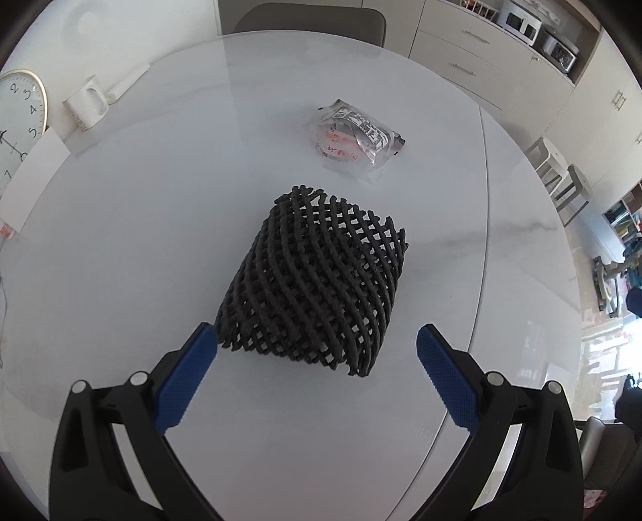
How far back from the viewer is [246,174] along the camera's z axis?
0.763 ft

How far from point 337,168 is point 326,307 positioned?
0.17 m

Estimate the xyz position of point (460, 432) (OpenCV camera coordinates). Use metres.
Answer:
(0.125, 0.150, 0.148)

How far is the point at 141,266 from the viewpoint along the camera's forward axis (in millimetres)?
190

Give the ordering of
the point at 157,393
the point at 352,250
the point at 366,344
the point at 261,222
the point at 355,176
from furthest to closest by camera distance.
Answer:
the point at 355,176 > the point at 261,222 > the point at 352,250 > the point at 366,344 > the point at 157,393

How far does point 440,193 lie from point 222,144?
0.831 feet

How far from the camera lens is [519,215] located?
0.24 metres

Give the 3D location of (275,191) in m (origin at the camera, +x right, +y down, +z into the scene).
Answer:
(-0.039, -0.066, 0.226)

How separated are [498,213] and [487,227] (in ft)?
0.12

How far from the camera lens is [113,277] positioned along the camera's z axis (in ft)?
0.60

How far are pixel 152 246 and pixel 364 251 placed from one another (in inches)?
7.60

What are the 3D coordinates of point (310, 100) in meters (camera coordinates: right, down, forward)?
(-0.008, -0.222, 0.291)

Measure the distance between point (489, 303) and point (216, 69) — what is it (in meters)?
0.56

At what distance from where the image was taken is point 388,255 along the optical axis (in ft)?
0.51

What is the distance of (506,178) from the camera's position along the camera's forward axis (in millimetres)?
266

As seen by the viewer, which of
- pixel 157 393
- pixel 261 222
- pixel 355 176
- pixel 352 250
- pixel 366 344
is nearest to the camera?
pixel 157 393

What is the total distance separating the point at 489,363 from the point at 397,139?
0.26m

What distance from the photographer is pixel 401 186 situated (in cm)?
23.8

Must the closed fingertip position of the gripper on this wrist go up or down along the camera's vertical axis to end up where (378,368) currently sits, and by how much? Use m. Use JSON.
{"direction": "down", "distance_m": 0.047}

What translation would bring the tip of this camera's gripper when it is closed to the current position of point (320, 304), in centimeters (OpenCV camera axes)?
(0.2, -1.1, 0.0)

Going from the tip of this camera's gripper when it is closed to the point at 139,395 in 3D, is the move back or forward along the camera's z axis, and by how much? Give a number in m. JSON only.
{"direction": "back", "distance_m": 0.076}

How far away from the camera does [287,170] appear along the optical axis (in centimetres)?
23.7

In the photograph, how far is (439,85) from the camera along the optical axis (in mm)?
357

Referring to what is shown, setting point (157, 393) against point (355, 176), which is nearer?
point (157, 393)

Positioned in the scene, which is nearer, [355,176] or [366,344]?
[366,344]

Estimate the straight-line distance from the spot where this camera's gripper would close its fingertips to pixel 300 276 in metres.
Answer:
0.03

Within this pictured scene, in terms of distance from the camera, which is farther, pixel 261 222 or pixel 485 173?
pixel 485 173
